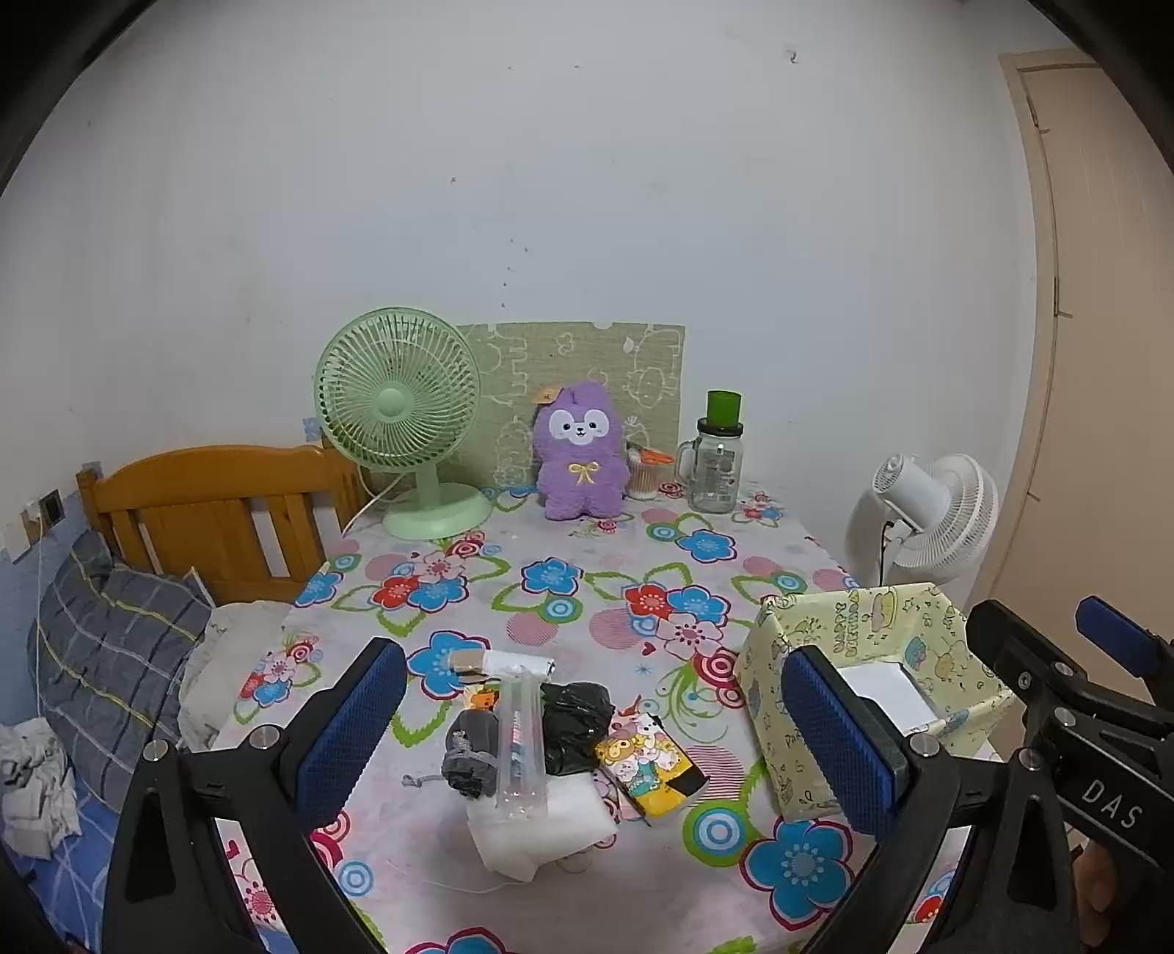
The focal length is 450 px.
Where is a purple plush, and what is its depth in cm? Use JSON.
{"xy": [584, 456], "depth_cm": 66.5}
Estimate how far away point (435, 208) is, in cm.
58.1
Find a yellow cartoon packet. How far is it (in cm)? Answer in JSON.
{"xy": [650, 764], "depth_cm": 27.2}
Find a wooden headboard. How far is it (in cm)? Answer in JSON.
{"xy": [213, 507], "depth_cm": 69.7}
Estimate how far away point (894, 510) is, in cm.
74.6
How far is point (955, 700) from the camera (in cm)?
27.3
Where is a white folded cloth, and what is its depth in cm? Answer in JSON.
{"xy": [547, 830], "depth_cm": 23.5}
